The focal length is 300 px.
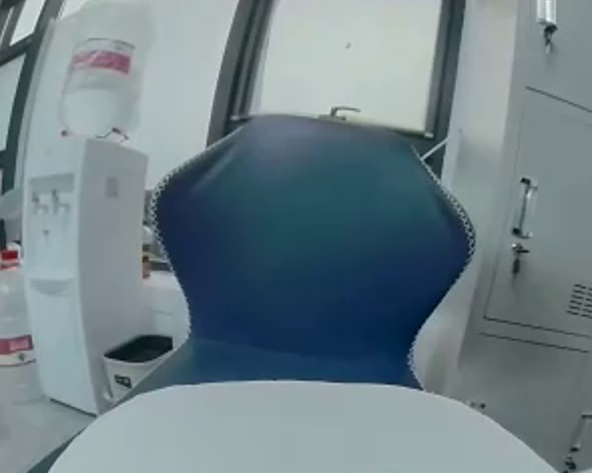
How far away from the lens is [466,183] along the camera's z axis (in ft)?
2.228

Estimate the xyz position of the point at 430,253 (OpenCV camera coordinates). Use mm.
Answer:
(194, 18, 421)

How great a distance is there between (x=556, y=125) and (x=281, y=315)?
61.8cm

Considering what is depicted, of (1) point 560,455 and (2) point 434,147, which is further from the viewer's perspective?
(2) point 434,147

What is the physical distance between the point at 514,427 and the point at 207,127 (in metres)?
1.592

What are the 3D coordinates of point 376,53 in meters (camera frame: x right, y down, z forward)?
(0.313, -0.840, 1.320)

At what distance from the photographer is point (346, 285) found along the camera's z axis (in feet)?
1.473

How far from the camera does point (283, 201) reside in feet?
1.586

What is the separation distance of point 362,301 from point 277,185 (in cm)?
22.1

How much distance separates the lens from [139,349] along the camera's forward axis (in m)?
1.041

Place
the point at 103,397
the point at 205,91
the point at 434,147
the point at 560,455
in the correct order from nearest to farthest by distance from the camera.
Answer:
the point at 560,455 → the point at 103,397 → the point at 434,147 → the point at 205,91

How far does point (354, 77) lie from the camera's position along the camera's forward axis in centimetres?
134.4

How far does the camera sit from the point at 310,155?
0.508m

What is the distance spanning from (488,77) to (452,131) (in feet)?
1.762

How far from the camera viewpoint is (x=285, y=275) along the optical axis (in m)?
0.466

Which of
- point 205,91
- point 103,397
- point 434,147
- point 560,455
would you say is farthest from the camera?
point 205,91

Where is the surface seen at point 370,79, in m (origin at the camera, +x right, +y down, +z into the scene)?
(0.292, -0.707, 1.324)

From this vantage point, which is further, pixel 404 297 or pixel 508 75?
pixel 508 75

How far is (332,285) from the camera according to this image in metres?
0.453

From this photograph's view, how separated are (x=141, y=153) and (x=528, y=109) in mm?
1128

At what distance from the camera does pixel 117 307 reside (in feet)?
3.298

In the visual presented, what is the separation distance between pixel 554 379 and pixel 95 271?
1268 mm

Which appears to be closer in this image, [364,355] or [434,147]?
[364,355]
